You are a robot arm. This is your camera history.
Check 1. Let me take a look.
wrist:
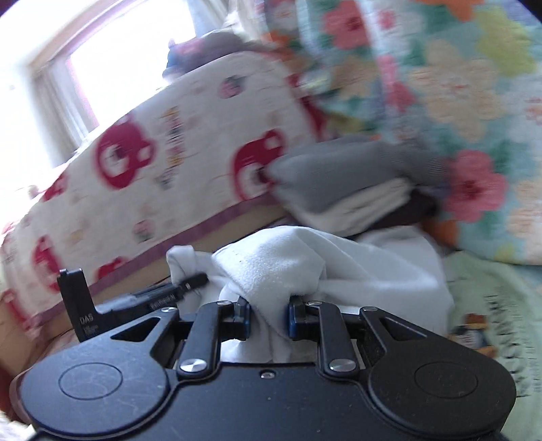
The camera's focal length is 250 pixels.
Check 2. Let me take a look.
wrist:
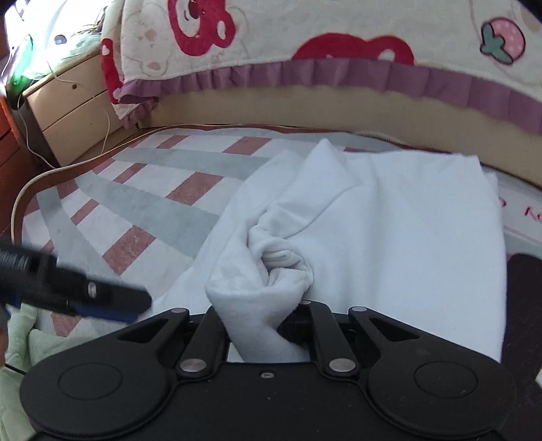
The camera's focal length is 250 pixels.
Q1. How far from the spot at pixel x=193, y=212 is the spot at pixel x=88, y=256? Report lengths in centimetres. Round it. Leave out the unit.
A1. 18

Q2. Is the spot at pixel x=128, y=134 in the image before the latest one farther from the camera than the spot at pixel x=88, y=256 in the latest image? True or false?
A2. True.

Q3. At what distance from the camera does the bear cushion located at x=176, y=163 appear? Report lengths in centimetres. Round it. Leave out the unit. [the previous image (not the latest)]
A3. 72

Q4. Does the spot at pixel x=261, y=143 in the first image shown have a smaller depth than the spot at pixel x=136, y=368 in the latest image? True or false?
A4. False.

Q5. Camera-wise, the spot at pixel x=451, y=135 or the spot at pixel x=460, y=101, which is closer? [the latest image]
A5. spot at pixel x=460, y=101

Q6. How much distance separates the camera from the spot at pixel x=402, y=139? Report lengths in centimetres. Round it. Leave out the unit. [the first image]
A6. 48

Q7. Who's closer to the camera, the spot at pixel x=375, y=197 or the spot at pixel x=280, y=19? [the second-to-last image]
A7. spot at pixel x=375, y=197

